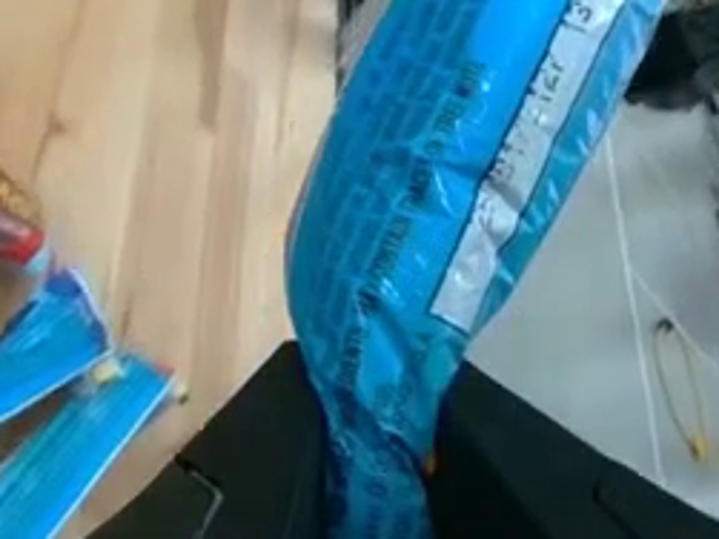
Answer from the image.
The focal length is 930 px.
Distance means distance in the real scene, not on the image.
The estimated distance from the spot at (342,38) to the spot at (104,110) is 23cm.
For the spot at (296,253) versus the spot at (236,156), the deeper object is the spot at (236,156).
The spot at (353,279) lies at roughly 9cm from the camera.
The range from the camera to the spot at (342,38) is 57cm.
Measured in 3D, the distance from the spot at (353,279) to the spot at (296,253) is 1cm.
